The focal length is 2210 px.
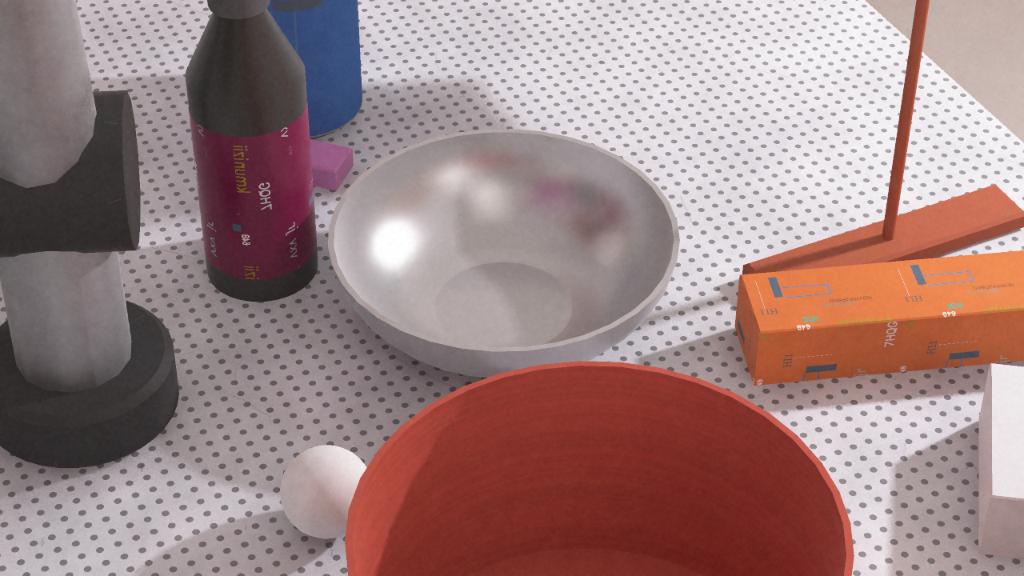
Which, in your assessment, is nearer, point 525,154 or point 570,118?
point 525,154

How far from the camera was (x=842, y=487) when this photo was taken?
1.050 metres

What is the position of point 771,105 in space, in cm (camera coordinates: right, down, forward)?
(15.1, -10.6, 128.5)

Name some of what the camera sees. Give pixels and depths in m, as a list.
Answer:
- bowl (503, 250): 1.176 m

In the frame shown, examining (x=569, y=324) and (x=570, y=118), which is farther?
(x=570, y=118)

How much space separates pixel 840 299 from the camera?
3.604 feet

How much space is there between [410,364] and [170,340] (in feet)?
0.400

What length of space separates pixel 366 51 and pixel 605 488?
427 mm

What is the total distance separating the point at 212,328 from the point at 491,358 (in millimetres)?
168

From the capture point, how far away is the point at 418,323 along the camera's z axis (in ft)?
3.708

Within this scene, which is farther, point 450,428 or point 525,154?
point 525,154

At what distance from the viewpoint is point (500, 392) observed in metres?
0.943

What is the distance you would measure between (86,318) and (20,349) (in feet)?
0.137

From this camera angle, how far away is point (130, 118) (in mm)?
1005

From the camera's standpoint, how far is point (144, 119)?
1271 mm

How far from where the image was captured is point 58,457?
1048 millimetres

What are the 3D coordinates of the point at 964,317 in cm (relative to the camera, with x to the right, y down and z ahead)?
(22.4, 1.4, 109.2)

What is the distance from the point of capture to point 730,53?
132.5 cm
